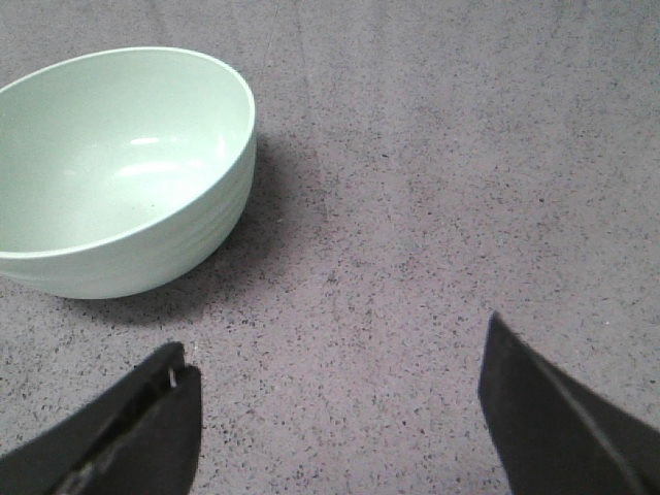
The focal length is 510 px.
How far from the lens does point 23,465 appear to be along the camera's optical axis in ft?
0.226

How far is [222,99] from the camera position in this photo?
0.354m

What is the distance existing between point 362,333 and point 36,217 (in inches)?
9.47

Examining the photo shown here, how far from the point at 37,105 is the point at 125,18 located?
316mm

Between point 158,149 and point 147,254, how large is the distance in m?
0.166

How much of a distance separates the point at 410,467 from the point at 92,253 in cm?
19.1

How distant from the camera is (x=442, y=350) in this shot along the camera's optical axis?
301 mm

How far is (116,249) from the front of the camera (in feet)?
0.823

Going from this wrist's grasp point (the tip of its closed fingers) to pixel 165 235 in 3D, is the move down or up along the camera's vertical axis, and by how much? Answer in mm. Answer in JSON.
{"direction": "up", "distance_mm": 32}

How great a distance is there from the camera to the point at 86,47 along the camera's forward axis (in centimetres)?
58.2

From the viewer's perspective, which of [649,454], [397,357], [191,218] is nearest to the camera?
[649,454]

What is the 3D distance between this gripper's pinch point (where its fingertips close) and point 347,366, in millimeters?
187

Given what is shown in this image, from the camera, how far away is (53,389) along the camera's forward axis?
0.304m

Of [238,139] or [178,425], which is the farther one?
[238,139]

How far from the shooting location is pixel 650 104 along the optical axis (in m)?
0.439

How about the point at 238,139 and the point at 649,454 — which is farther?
the point at 238,139

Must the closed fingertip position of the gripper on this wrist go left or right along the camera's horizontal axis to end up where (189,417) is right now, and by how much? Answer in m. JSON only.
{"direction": "left", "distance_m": 0.032}

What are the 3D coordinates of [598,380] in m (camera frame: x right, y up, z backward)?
(0.150, -0.080, -0.283)

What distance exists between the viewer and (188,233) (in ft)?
0.903

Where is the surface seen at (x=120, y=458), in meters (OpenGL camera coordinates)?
(-0.032, -0.035, -0.079)

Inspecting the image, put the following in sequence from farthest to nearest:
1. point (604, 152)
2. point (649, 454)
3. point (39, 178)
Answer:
point (604, 152) → point (39, 178) → point (649, 454)

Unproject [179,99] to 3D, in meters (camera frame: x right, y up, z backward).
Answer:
(-0.111, 0.103, -0.385)

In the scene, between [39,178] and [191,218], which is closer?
[191,218]

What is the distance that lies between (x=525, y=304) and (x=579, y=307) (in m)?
0.031

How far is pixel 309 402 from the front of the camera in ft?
0.938

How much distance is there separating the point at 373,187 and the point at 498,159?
0.340 feet

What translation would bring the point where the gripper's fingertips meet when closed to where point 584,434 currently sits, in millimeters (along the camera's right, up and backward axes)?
(34, 3, 43)
